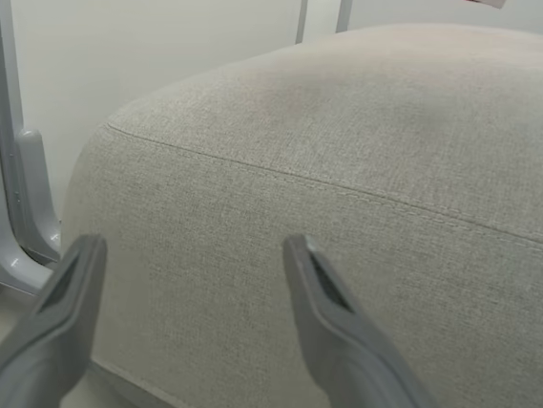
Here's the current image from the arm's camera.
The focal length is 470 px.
Need depth of the point at column 526, row 107 from the camera. Tell me briefly. Answer: Around 370 mm.
which one closer to camera, the point at column 396, row 70 or the point at column 70, row 157? Tell me briefly. Answer: The point at column 396, row 70, I think.
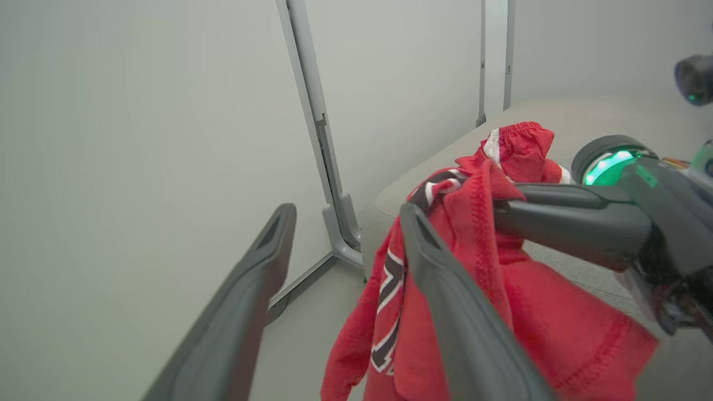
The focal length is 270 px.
Need depth of the point at column 265, row 31 from the camera. Tell me briefly. Answer: Around 603 mm.
which one closer to camera, the point at column 235, row 117 or the point at column 326, row 101? Tell me briefly. Answer: The point at column 235, row 117, I think.
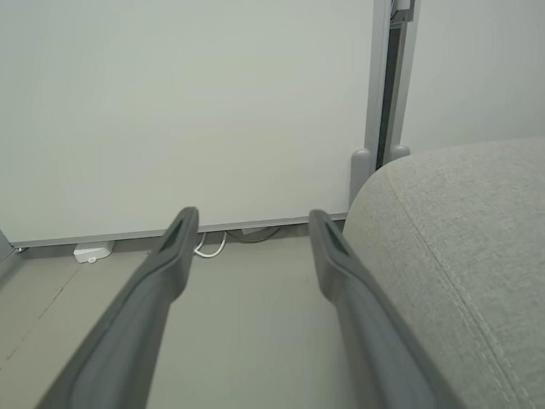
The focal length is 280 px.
Need depth of the seat at column 491, row 255 from the camera. Tell me briefly. Answer: Around 187 mm.
which one closer to camera, the white panel at column 150, row 113 or the point at column 80, row 279? Tell me briefly. Answer: The white panel at column 150, row 113, I think.
